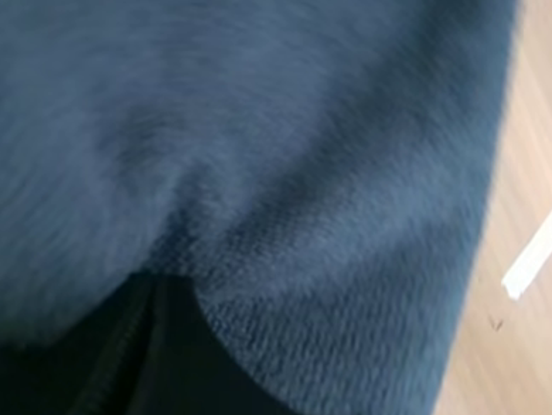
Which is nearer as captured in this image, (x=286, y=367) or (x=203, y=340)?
(x=203, y=340)

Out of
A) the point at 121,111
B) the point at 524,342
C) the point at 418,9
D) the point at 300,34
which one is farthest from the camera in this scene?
the point at 524,342

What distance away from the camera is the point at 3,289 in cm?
10.3

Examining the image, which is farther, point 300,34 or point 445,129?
point 445,129

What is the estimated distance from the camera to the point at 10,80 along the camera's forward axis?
0.10 meters

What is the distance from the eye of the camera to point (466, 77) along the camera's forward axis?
0.17 metres

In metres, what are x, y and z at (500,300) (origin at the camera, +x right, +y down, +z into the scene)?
(0.080, 0.033, 0.210)

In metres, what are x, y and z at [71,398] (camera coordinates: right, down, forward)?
(-0.025, 0.024, 0.068)

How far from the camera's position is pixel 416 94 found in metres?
0.16

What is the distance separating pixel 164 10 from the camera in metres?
0.12

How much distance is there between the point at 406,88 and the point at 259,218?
6.2 centimetres

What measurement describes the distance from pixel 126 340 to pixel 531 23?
212mm

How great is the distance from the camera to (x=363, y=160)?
0.480 feet

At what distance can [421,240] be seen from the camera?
0.16 m

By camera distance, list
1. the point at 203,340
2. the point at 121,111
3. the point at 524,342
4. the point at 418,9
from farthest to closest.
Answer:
the point at 524,342 → the point at 418,9 → the point at 121,111 → the point at 203,340

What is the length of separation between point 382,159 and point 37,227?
0.09 m

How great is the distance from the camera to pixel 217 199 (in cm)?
12.5

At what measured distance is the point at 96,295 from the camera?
0.11 meters

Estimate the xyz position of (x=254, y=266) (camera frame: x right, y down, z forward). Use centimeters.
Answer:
(-0.5, 1.3, 12.9)

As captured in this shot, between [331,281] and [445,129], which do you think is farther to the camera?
[445,129]

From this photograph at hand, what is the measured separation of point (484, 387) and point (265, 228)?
11.8 centimetres

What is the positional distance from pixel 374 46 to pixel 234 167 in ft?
0.19

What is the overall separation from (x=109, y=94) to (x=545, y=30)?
0.20 metres
